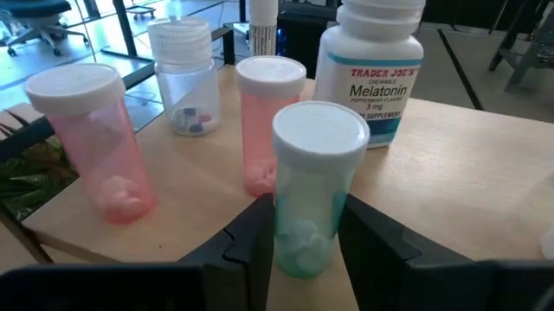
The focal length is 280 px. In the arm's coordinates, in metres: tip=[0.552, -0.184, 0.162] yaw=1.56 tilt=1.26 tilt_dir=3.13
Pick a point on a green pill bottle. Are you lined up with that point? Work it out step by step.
Green pill bottle: at (312, 187)
Going straight down, the gripper lands at: (310, 204)
Gap right in the image ≈ -0.003 m
Gap up in the image ≈ -0.018 m (measured in the arm's xy plane; from this camera angle, the point appears above the landing spot)
Image right, in the arm's axes = (cos(yaw), sin(yaw)) = (cos(1.56), sin(1.56)) = (0.011, 1.000)
Image up, in the arm's axes = (-sin(yaw), cos(yaw)) = (-1.000, 0.011)
Move = gap right · image right + gap up · image up = -0.003 · (0.011, 1.000) + (-0.018) · (-1.000, 0.011) = (0.018, -0.003) m
Target = tip + move = (0.552, -0.184) + (0.018, -0.003) = (0.570, -0.187) m
Length of the move = √(0.018² + (-0.003)²) = 0.018 m
Lined up (within 0.02 m)? 0.018 < 0.02, so yes
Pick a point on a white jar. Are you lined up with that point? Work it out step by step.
White jar: at (373, 64)
Going straight down, the gripper lands at: (310, 204)
Gap right in the image ≈ 0.031 m
Gap up in the image ≈ 0.058 m
Image right, in the arm's axes = (cos(yaw), sin(yaw)) = (cos(1.56), sin(1.56)) = (0.011, 1.000)
Image up, in the arm's axes = (-sin(yaw), cos(yaw)) = (-1.000, 0.011)
Move = gap right · image right + gap up · image up = 0.031 · (0.011, 1.000) + 0.058 · (-1.000, 0.011) = (-0.058, 0.032) m
Target = tip + move = (0.552, -0.184) + (-0.058, 0.032) = (0.494, -0.152) m
Length of the move = √((-0.058)² + 0.032²) = 0.066 m
Lined up (within 0.02 m)? 0.066 ≥ 0.02, so no
